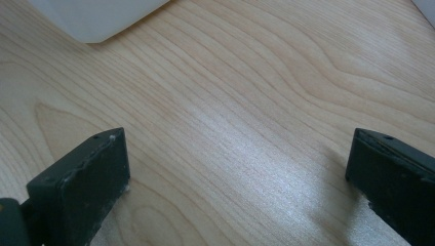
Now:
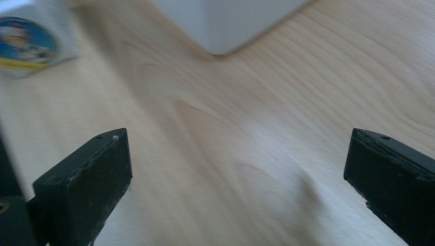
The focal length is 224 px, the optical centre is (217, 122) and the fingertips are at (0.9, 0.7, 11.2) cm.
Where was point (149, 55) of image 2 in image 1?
[7, 52]
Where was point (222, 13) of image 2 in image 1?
out of view
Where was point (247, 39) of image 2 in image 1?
[127, 22]
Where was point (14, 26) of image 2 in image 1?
out of view
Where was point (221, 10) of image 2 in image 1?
out of view
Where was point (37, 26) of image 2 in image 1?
out of view
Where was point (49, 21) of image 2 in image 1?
out of view
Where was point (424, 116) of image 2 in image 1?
[326, 91]
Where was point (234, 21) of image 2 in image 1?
out of view
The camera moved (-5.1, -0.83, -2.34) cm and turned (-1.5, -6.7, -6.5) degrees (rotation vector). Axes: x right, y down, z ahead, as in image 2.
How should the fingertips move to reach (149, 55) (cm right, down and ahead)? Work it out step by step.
In image 1: (7, 52)
Lens distortion: small
With the camera's turn undone = (7, 52) rotated by (1.5, 6.7, 6.5) degrees = (58, 32)
Parallax in x = 58 - 149 = -91 px
Pixels from centre = 58 - 217 = -159 px
Depth = (focal length * move right - pixels from centre * move ahead) / parallax = (224 * (-5.1) - (-159) * (-2.34)) / (-91) = (-1142.4 - 372.06) / (-91) = -1514.46 / (-91) = 16.6 cm
Right of the camera = (x - centre x) * depth / focal length = (149 - 217) * 16.6 / 224 = -5.0 cm
Down from the camera = (y - centre y) * depth / focal length = (55 - 122) * 16.6 / 224 = -5.0 cm
Offset = (right, down, depth) - fingertips = (-5.0, -5.0, 16.6) - (0.9, 0.7, 11.2) = (-5.9, -5.7, 5.4) cm
Between the fingers? no
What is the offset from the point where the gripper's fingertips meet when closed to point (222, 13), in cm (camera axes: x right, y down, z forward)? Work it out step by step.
In image 1: out of view, so can't triangulate
Estimated depth ≈ 12.7 cm
Right of the camera = (x - centre x) * depth / focal length = (222 - 217) * 12.7 / 224 = 0.3 cm
Down from the camera = (y - centre y) * depth / focal length = (13 - 122) * 12.7 / 224 = -6.2 cm
Offset = (right, down, depth) - fingertips = (0.3, -6.2, 12.7) - (0.9, 0.7, 11.2) = (-0.6, -6.9, 1.5) cm
Between the fingers? no
